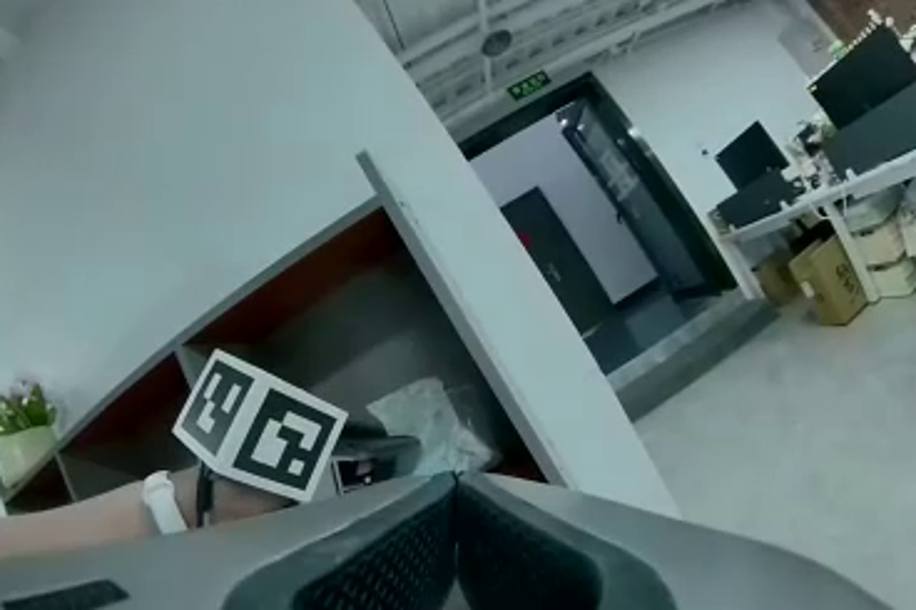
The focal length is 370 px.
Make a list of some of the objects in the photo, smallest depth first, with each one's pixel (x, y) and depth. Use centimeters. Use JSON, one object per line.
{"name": "clear plastic bag", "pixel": [421, 409], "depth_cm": 33.9}
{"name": "black computer monitor", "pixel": [752, 153], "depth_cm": 222.9}
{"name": "cardboard box", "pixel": [772, 275], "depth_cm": 264.7}

